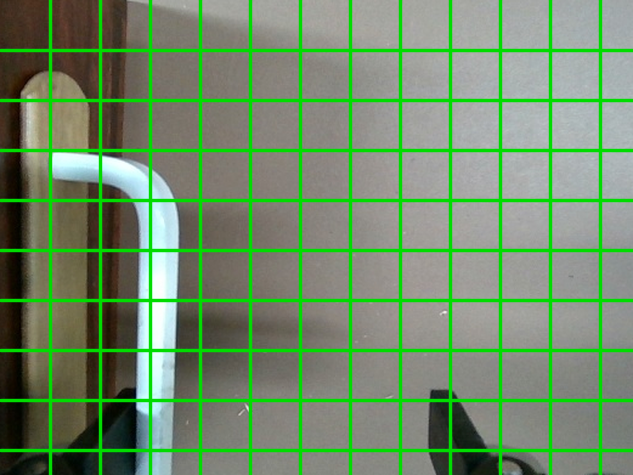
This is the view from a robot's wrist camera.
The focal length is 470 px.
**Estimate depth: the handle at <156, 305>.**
12.7 cm.

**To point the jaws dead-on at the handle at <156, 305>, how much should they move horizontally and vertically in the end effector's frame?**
3.4 cm left and 4.7 cm up.

